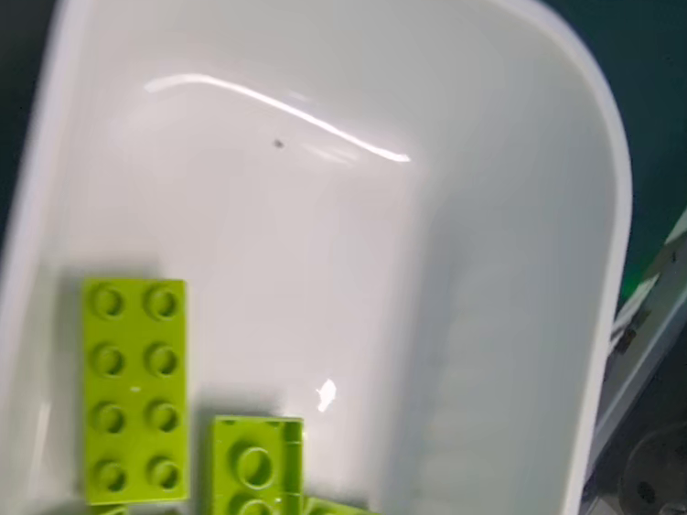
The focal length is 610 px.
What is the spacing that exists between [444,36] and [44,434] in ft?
0.521

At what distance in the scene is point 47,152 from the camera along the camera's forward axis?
0.402 feet

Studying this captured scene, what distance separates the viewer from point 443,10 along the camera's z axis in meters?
0.196

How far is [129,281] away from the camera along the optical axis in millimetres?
171

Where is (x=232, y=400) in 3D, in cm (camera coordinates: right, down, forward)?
(-3.7, 4.5, 20.2)

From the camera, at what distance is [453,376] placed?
0.234 metres

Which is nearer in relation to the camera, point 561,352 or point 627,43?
point 561,352

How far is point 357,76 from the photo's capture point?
0.700ft

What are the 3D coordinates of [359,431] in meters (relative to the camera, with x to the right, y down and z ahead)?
(0.005, 0.059, 0.224)

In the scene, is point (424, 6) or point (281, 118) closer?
point (424, 6)

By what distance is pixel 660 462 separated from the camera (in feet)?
0.944

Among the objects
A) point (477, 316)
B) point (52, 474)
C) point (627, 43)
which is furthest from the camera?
point (627, 43)

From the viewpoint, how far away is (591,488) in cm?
28.0

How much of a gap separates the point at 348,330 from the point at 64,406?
10.2 centimetres

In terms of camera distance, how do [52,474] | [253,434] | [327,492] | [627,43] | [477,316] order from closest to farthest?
[52,474] → [253,434] → [327,492] → [477,316] → [627,43]

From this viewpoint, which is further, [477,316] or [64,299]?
[477,316]

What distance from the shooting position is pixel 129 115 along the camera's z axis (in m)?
0.194

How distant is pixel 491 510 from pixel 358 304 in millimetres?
77

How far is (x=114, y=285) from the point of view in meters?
0.167

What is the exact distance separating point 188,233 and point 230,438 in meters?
0.064

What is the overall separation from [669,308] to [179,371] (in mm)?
222

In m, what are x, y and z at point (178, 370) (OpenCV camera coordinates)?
(-0.048, 0.031, 0.173)
